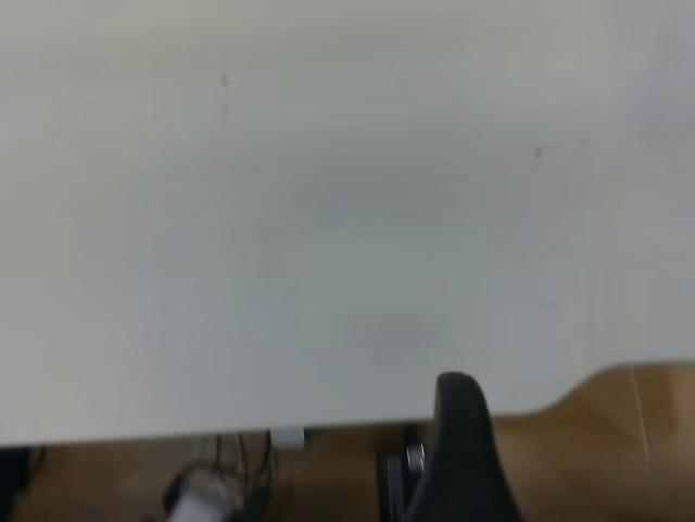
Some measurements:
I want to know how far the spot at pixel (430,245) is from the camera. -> approx. 41.6 cm
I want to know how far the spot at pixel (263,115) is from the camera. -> approx. 44.0 cm
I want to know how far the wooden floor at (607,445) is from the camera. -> approx. 101.4 cm
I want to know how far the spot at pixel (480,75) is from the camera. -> approx. 43.8 cm
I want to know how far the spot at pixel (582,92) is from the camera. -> approx. 43.2 cm
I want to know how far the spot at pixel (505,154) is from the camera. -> approx. 42.6 cm
